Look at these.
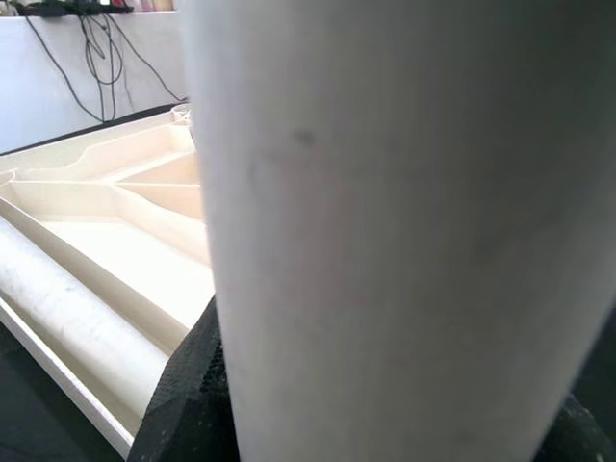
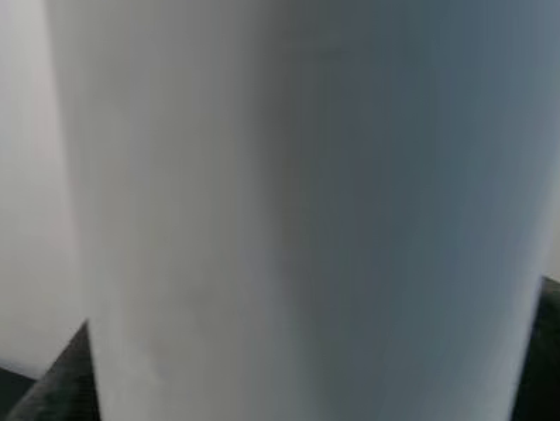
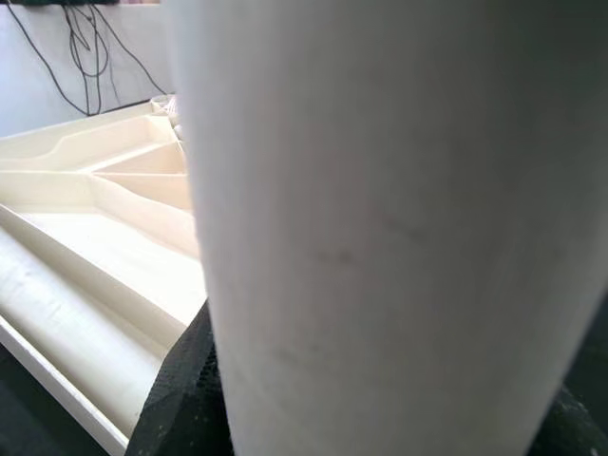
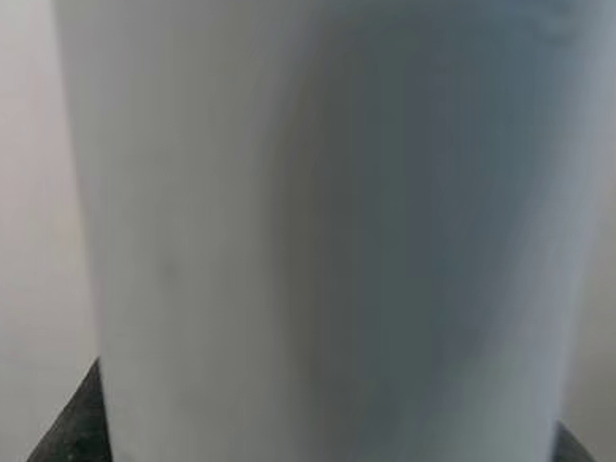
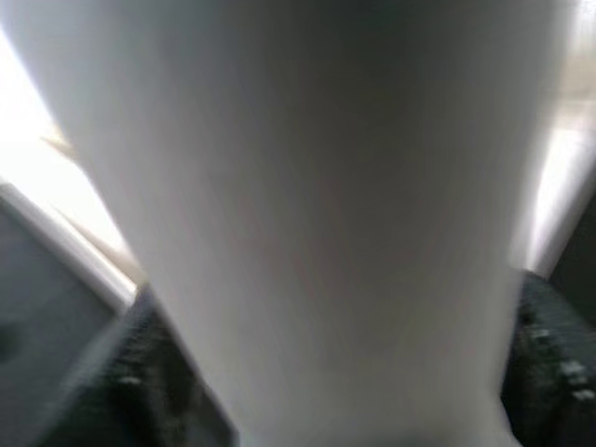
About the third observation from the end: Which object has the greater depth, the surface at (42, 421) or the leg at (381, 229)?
the surface at (42, 421)
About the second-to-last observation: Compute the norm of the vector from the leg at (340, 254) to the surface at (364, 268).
0.3 centimetres
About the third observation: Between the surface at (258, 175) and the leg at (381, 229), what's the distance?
1.7 centimetres
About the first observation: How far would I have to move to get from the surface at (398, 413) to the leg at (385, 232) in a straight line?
3.0 centimetres
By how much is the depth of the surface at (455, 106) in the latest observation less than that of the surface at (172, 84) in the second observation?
2.1 centimetres
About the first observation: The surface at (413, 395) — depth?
5.9 centimetres
